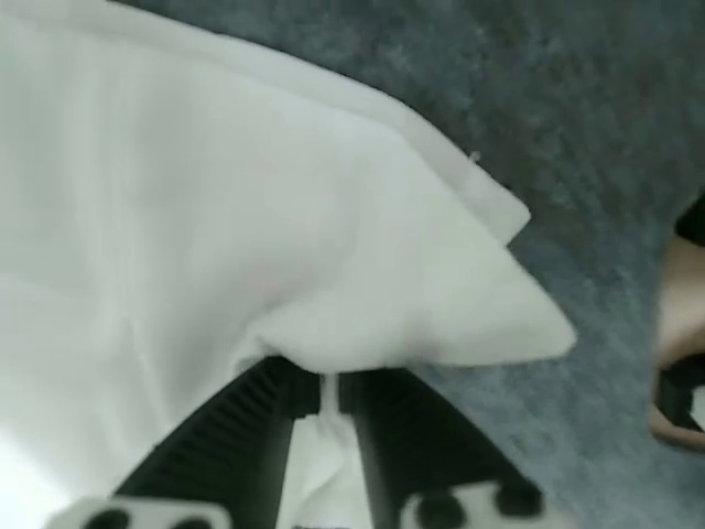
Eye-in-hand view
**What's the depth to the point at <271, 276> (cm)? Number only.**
14.1

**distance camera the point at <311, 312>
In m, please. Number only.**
0.145

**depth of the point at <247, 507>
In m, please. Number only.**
0.098

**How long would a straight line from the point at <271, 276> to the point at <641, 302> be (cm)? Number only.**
9.7

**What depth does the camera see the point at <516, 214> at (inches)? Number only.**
4.6

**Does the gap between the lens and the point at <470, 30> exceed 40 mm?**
Yep.

